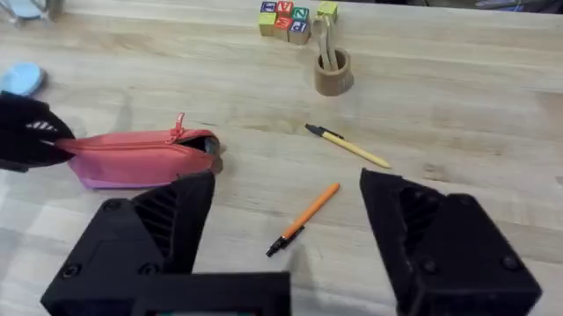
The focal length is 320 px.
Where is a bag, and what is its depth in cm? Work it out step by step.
Pixel: (141, 158)
Edge pixels: (74, 171), (217, 139)
Size in pixels = √((217 − 74)² + (171 − 139)²) = 147 px
Real size ≈ 22.0 cm
Distance from the camera = focal length × real size ÷ size in pixels = 320 × 22.0 ÷ 147 = 47.9 cm
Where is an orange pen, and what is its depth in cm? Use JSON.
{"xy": [303, 219], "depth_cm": 45.6}
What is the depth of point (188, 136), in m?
0.45
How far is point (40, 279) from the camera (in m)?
0.46
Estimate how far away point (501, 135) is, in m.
0.49
